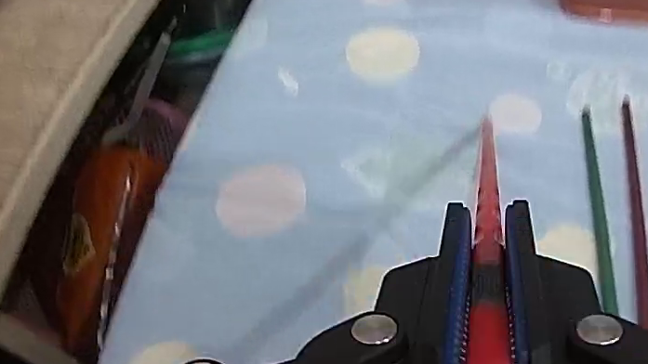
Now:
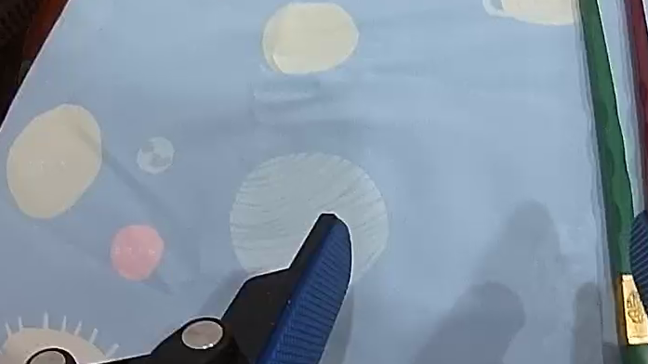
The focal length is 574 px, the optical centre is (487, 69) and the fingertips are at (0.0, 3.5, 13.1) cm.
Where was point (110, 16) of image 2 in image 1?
[196, 255]
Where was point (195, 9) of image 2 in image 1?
[277, 260]
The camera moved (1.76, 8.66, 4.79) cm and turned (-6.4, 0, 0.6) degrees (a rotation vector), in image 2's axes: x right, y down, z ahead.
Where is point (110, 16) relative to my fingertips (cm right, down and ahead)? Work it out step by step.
In image 1: (196, 255)
Lens distortion: too large to triangulate
Depth by eye ≈ 20.3 cm
Right of the camera ≈ -15.9 cm
Down from the camera ≈ -2.3 cm
From the fingertips = (right, down, depth) - fingertips = (-15.9, -2.3, 20.3) - (0.0, 3.5, 13.1) = (-15.9, -5.8, 7.2) cm
If I closed now, would that point be between the fingertips? no
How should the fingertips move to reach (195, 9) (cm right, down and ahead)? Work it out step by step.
In image 1: (277, 260)
Lens distortion: too large to triangulate
Depth by eye ≈ 20.5 cm
Right of the camera ≈ -11.5 cm
Down from the camera ≈ -2.4 cm
From the fingertips = (right, down, depth) - fingertips = (-11.5, -2.4, 20.5) - (0.0, 3.5, 13.1) = (-11.5, -5.9, 7.4) cm
If I closed now, would that point be between the fingertips? no
